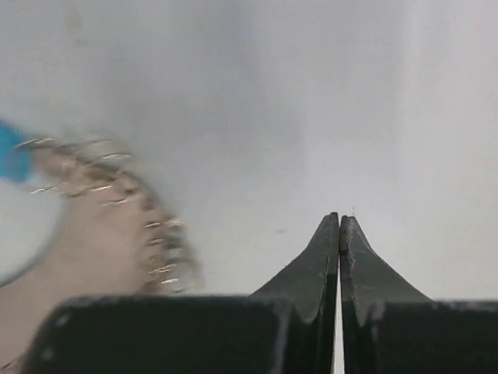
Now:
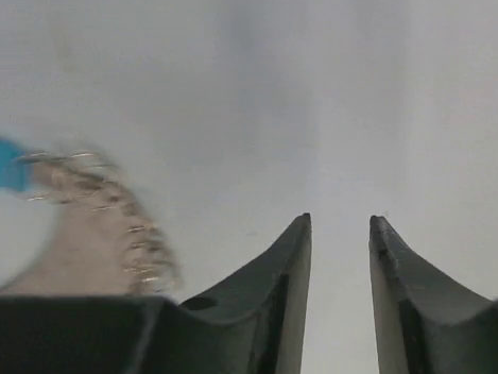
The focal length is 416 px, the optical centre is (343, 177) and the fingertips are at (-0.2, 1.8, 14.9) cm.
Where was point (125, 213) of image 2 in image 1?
[142, 207]
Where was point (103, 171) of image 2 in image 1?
[118, 161]
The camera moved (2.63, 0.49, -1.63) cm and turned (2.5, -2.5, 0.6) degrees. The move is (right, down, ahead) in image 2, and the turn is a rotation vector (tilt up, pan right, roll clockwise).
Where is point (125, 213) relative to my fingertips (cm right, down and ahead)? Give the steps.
Match in image 1: (142, 207)
Lens distortion: small
With the camera's turn undone = (142, 207) rotated by (-2.5, 2.5, -0.6) degrees = (164, 227)
Parallax in x = 164 - 125 = 39 px
Pixels from centre = 164 - 343 = -179 px
Depth = (focal length * move right - pixels from centre * move ahead) / parallax = (416 * 2.63 - (-179) * (-1.63)) / 39 = (1094.08 - 291.77) / 39 = 802.31 / 39 = 20.6 cm
Right of the camera = (x - centre x) * depth / focal length = (125 - 343) * 20.6 / 416 = -10.8 cm
Down from the camera = (y - centre y) * depth / focal length = (213 - 177) * 20.6 / 416 = 1.8 cm
Offset = (right, down, depth) - fingertips = (-10.8, 1.8, 20.6) - (-0.2, 1.8, 14.9) = (-10.6, 0.0, 5.7) cm
Would the fingertips close on that exact spot? no
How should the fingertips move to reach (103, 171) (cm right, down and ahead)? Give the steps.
Match in image 1: (118, 161)
Lens distortion: small
With the camera's turn undone = (118, 161) rotated by (-2.5, 2.5, -0.6) degrees = (141, 182)
Parallax in x = 141 - 103 = 38 px
Pixels from centre = 141 - 343 = -202 px
Depth = (focal length * move right - pixels from centre * move ahead) / parallax = (416 * 2.63 - (-202) * (-1.63)) / 38 = (1094.08 - 329.26) / 38 = 764.82 / 38 = 20.1 cm
Right of the camera ≈ -11.8 cm
Down from the camera ≈ -0.3 cm
Offset = (right, down, depth) - fingertips = (-11.8, -0.3, 20.1) - (-0.2, 1.8, 14.9) = (-11.6, -2.1, 5.2) cm
Would the fingertips close on that exact spot? no
